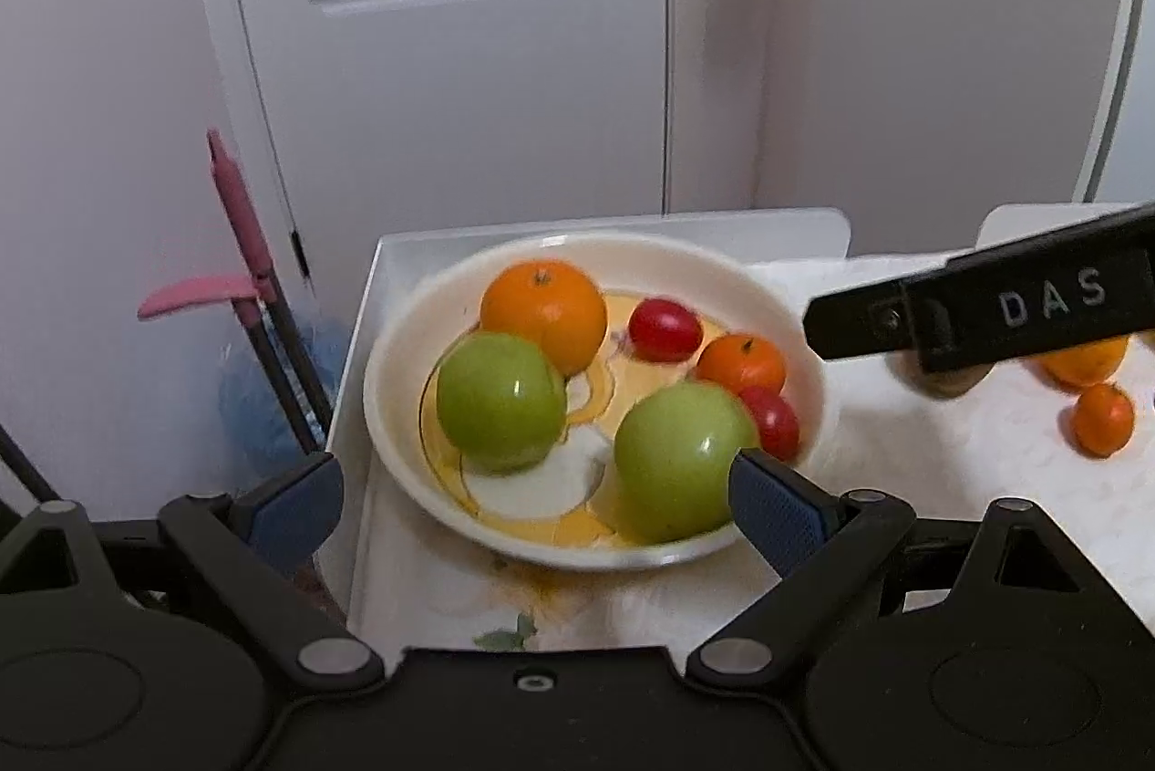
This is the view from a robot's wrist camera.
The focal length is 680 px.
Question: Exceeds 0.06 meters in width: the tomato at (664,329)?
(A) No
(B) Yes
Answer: A

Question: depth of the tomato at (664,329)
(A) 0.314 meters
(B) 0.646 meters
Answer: A

